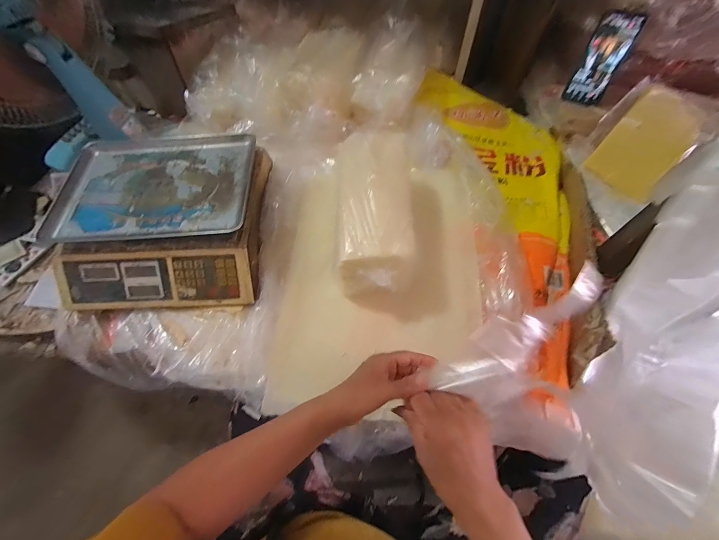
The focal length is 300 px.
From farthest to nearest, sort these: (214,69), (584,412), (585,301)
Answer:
(214,69)
(584,412)
(585,301)

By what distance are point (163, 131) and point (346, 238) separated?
560 millimetres

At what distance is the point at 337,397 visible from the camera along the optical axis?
1.112 ft

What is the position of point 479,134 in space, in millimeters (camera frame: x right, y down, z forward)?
(280, -317, 712)

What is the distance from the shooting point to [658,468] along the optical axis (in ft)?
1.026

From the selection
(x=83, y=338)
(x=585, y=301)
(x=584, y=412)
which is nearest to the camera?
(x=585, y=301)

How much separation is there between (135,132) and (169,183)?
24.9 cm

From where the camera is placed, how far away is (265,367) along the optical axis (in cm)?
48.7

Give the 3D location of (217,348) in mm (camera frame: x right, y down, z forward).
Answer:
(-234, 130, 502)

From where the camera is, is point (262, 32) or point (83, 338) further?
point (262, 32)

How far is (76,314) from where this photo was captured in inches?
21.52

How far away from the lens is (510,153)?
691 millimetres

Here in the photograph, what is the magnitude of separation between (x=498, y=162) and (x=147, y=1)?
1409 millimetres

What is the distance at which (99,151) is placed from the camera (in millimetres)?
596

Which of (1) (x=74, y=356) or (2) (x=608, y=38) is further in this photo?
(2) (x=608, y=38)

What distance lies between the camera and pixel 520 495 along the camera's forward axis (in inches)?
17.53

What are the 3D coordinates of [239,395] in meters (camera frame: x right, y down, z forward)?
(-0.192, 0.201, 0.488)

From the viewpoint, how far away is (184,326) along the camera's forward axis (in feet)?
1.701

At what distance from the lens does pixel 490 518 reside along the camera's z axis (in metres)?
0.266

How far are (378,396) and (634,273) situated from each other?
34.5 cm

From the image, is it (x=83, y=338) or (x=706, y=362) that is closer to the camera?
(x=706, y=362)

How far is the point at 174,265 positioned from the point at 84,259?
0.504 ft

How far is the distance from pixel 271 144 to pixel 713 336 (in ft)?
2.456
